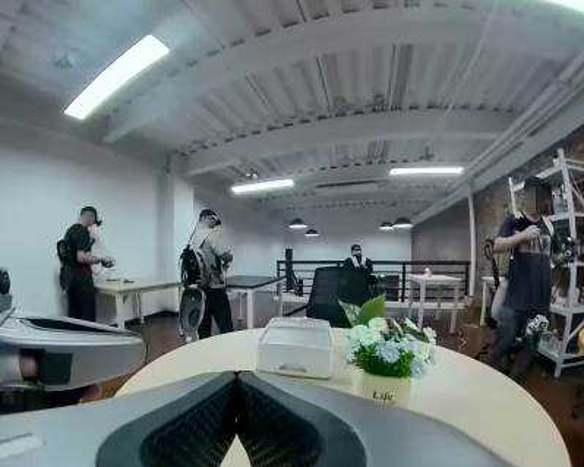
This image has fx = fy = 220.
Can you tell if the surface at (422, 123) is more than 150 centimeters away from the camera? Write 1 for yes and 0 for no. 1
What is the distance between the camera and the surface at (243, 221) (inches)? 221.9 inches
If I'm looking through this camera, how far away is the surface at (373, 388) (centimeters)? 37.0 centimeters
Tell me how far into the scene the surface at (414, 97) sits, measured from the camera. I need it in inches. 100.6 inches
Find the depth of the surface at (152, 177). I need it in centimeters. 320.7 centimeters
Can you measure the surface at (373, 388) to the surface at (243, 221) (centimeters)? 548.4 centimeters
